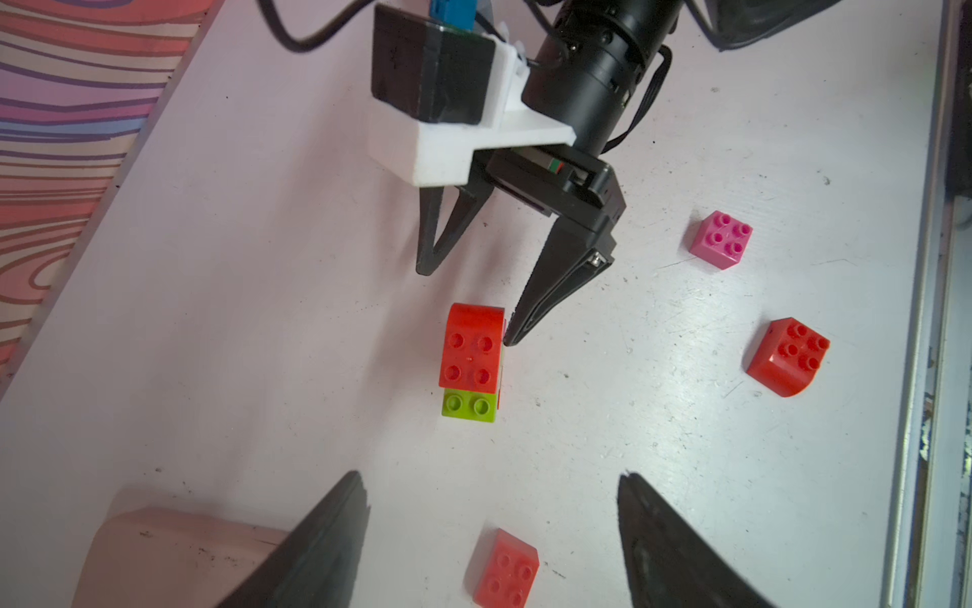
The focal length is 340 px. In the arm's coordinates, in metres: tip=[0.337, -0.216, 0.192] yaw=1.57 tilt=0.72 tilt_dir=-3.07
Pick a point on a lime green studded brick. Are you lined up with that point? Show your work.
Lime green studded brick: pixel (463, 404)
Going straight down, the gripper lands at: (500, 426)
Offset right in the image ≈ -0.019 m
Offset up in the image ≈ 0.019 m
Image right, in the arm's axes = (cos(yaw), sin(yaw)) = (cos(1.57), sin(1.57)) = (0.001, 1.000)
Image up, in the arm's axes = (-sin(yaw), cos(yaw)) = (-1.000, 0.001)
Move = offset right × image right + offset up × image up = -0.019 × (0.001, 1.000) + 0.019 × (-1.000, 0.001) = (-0.019, -0.019) m
New position = tip + move = (0.337, -0.216) + (-0.019, -0.019) = (0.318, -0.235) m
Length of the move = √((-0.019)² + (-0.019)²) = 0.027 m
Lined up (within 0.02 m)? 0.027 ≥ 0.02, so no
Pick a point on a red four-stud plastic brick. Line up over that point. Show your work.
Red four-stud plastic brick: pixel (787, 359)
Going straight down, the gripper lands at: (500, 426)
Offset right in the image ≈ 0.214 m
Offset up in the image ≈ 0.045 m
Image right, in the arm's axes = (cos(yaw), sin(yaw)) = (cos(1.57), sin(1.57)) = (0.001, 1.000)
Image up, in the arm's axes = (-sin(yaw), cos(yaw)) = (-1.000, 0.001)
Move = offset right × image right + offset up × image up = 0.214 × (0.001, 1.000) + 0.045 × (-1.000, 0.001) = (-0.045, 0.214) m
New position = tip + move = (0.337, -0.216) + (-0.045, 0.214) = (0.292, -0.002) m
Length of the move = √((-0.045)² + 0.214²) = 0.219 m
Already lined up (within 0.02 m)? 0.219 ≥ 0.02, so no
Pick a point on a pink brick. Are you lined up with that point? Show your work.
Pink brick: pixel (724, 235)
Going straight down, the gripper lands at: (500, 426)
Offset right in the image ≈ 0.181 m
Offset up in the image ≈ 0.137 m
Image right, in the arm's axes = (cos(yaw), sin(yaw)) = (cos(1.57), sin(1.57)) = (0.001, 1.000)
Image up, in the arm's axes = (-sin(yaw), cos(yaw)) = (-1.000, 0.001)
Move = offset right × image right + offset up × image up = 0.181 × (0.001, 1.000) + 0.137 × (-1.000, 0.001) = (-0.137, 0.181) m
New position = tip + move = (0.337, -0.216) + (-0.137, 0.181) = (0.200, -0.035) m
Length of the move = √((-0.137)² + 0.181²) = 0.227 m
Lined up (within 0.02 m)? 0.227 ≥ 0.02, so no
